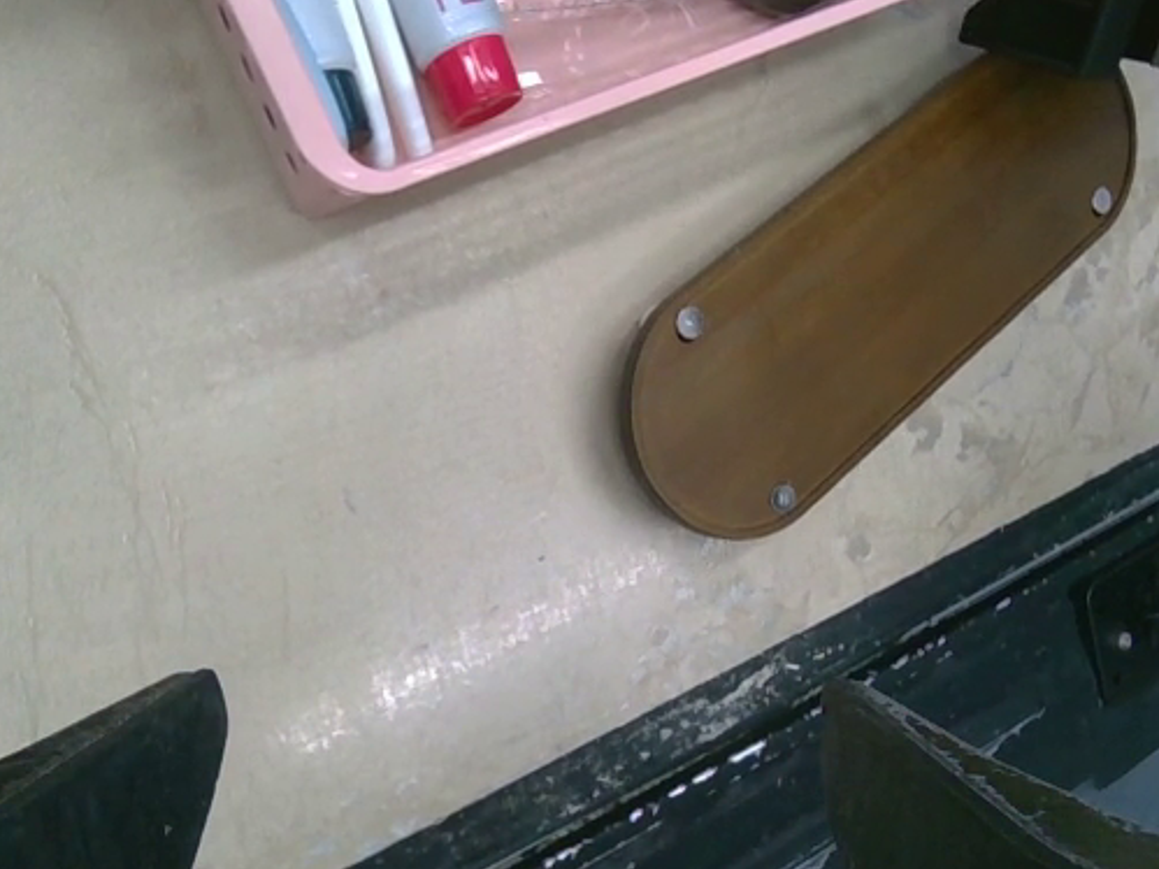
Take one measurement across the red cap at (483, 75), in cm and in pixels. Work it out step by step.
Actual size ≈ 2.7 cm
Endpoints: (437, 99), (511, 62)
Size in the image = sqrt((511 - 437)^2 + (99 - 62)^2) = 83 px
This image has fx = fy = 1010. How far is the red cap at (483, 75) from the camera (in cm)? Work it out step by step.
Distance from the camera = focal length * actual size / size in the image = 1010 * 2.7 / 83 = 32.9 cm
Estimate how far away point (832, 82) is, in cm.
41.9
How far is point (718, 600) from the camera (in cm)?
41.6
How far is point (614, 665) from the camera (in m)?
0.397
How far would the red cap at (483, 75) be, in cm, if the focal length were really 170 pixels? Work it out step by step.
Distance from the camera = focal length * actual size / size in the image = 170 * 2.7 / 83 = 5.5 cm
